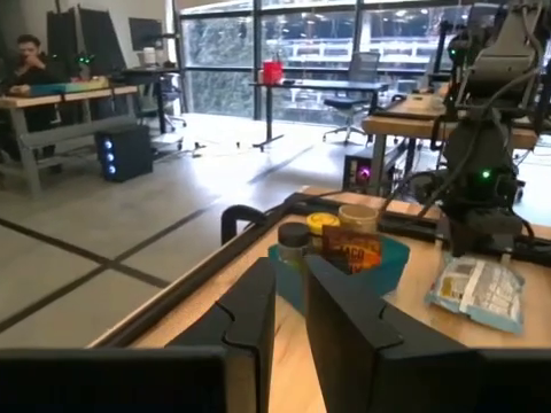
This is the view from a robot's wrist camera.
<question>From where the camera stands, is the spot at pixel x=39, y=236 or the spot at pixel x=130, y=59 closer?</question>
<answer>spot at pixel x=39, y=236</answer>
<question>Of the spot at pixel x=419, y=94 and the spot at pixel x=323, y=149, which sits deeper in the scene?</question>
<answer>spot at pixel x=323, y=149</answer>
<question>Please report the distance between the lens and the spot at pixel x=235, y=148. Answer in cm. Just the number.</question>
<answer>484</answer>
